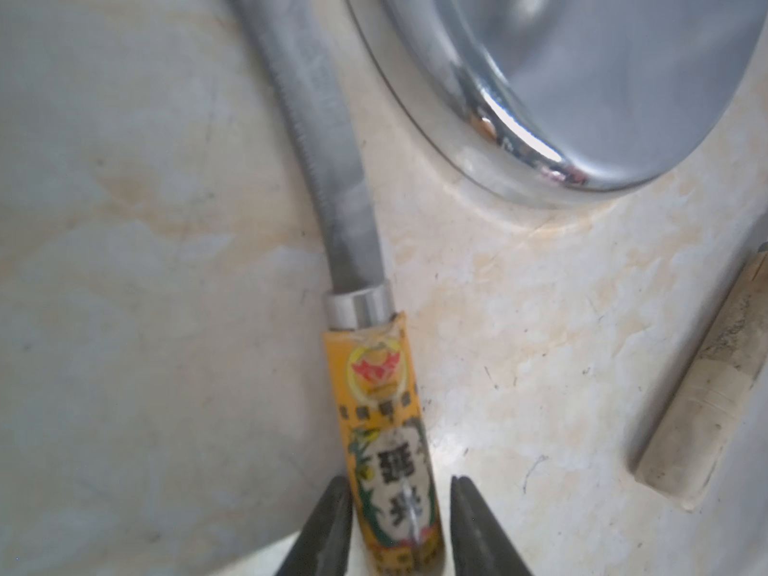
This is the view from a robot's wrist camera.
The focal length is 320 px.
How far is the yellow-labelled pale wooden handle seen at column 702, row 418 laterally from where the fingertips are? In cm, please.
right: 13.2 centimetres

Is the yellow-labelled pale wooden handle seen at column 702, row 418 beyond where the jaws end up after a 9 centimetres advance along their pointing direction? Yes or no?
no

